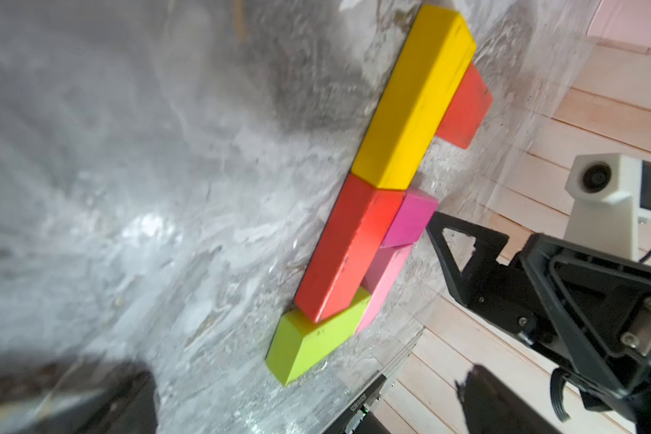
Question: sideways and vertical correction to aim the gripper at the magenta brick at pixel (x=420, y=205)?
(A) 5.6 cm to the right, then 1.4 cm up (B) 5.6 cm to the left, then 1.4 cm up
Answer: A

Question: How far would the fingers have to move in a straight line to touch the lime green block?
(A) 2.4 cm (B) 4.2 cm
Answer: B

Question: Sideways, where's the yellow brick at pixel (x=438, y=47) compared to the fingertips?
(A) 4.2 cm to the left (B) 4.2 cm to the right
Answer: B

Question: Please report the up or down distance, in the wrist camera image, between the gripper's pointing line and the yellow brick at pixel (x=438, y=47).
(A) 8.4 cm down (B) 8.4 cm up
Answer: B

